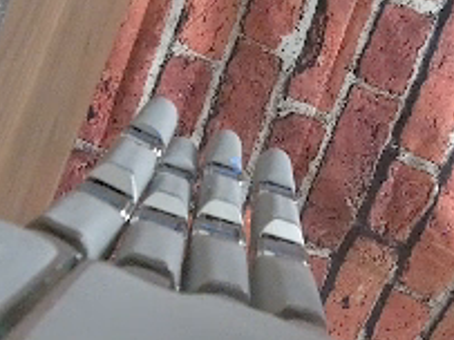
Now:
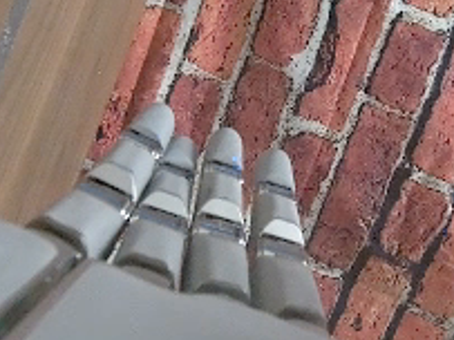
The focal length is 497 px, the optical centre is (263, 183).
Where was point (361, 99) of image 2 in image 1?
[349, 81]
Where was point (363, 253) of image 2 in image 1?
[351, 233]
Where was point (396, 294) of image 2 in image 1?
[383, 273]
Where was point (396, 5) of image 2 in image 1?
out of view
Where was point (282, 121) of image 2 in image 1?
[272, 102]
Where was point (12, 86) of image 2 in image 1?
[3, 59]
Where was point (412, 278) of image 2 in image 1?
[398, 257]
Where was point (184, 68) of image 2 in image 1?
[175, 48]
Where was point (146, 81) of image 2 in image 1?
[137, 61]
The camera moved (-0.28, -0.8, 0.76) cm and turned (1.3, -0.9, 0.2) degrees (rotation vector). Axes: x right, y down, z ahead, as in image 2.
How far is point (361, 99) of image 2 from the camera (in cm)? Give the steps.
In image 1: (349, 81)
Lens distortion: small, but non-square pixels can throw off triangulation
Depth by eye ≈ 54.5 cm
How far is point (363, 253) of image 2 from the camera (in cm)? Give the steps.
In image 1: (351, 233)
Lens distortion: small, but non-square pixels can throw off triangulation
Depth by eye ≈ 58.4 cm
